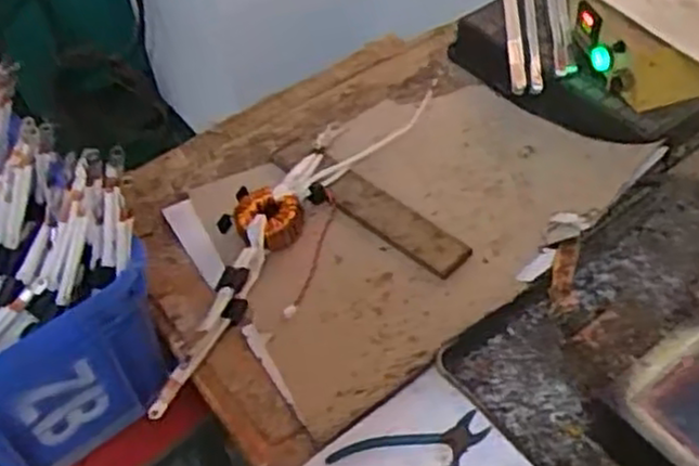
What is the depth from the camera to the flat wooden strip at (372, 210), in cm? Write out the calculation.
Edges: (282, 147), (460, 265)
True span across the view ~ 25.9 cm
Span in the image = sqrt((460 - 282)**2 + (265 - 147)**2) = 214 px
Focal length ~ 780 px
Depth = focal length * true span / span in the image = 780 * 25.9 / 214 = 94.4 cm
